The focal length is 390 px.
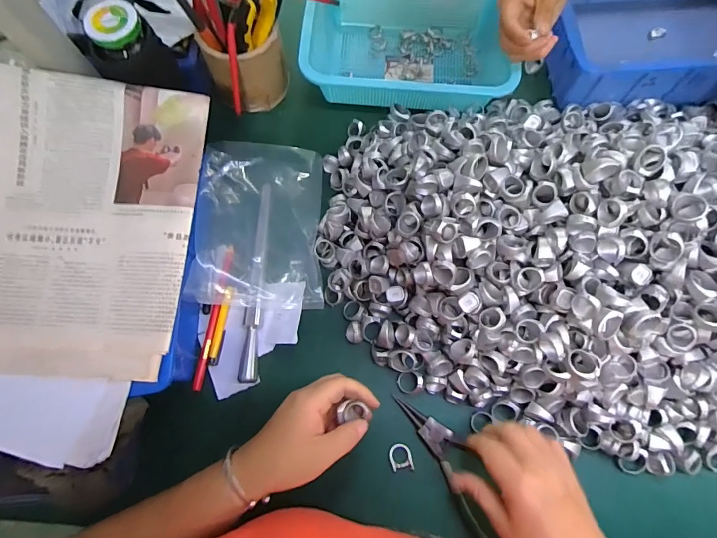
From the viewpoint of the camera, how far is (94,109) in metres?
0.385

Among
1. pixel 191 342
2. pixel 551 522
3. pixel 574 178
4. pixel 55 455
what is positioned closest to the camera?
pixel 551 522

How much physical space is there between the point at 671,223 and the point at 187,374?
0.511 m

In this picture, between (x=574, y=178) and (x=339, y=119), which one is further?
(x=339, y=119)

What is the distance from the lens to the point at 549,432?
15.46 inches

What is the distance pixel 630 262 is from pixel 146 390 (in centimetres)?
47.0

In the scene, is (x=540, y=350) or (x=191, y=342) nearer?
(x=540, y=350)

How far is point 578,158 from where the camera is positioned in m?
0.407

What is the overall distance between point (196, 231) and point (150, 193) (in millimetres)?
69

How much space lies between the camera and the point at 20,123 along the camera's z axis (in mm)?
374

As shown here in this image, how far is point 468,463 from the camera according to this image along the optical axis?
0.400 metres

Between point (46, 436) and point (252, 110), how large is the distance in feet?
1.388

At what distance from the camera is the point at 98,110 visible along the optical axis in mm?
385

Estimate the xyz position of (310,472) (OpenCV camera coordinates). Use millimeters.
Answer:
(-39, 163, 315)

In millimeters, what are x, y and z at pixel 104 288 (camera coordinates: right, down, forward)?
(-240, 18, 371)

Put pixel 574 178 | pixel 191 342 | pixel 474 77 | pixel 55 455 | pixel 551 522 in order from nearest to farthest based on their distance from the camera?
1. pixel 551 522
2. pixel 55 455
3. pixel 574 178
4. pixel 191 342
5. pixel 474 77

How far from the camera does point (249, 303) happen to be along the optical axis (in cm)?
43.8

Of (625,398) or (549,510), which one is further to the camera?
(625,398)

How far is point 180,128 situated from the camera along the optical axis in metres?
0.395

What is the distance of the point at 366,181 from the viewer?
465 millimetres

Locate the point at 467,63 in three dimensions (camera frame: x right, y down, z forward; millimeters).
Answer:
(154, -291, 555)

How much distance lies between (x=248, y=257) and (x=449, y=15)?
43.9 cm

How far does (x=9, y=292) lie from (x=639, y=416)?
0.617 m
